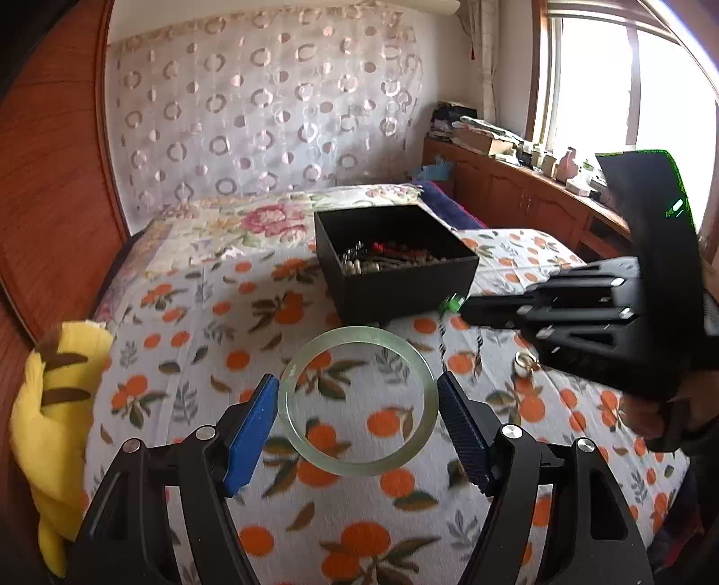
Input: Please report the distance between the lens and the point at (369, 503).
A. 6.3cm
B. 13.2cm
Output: B. 13.2cm
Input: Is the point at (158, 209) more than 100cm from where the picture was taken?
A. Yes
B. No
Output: A. Yes
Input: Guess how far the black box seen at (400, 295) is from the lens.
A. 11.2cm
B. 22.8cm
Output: B. 22.8cm
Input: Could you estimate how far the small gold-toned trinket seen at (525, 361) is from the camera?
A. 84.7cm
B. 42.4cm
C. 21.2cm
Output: C. 21.2cm
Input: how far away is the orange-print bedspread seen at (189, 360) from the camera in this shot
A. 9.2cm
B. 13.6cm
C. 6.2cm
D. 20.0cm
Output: D. 20.0cm
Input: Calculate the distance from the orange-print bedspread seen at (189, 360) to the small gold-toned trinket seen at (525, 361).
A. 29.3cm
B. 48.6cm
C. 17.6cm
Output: A. 29.3cm
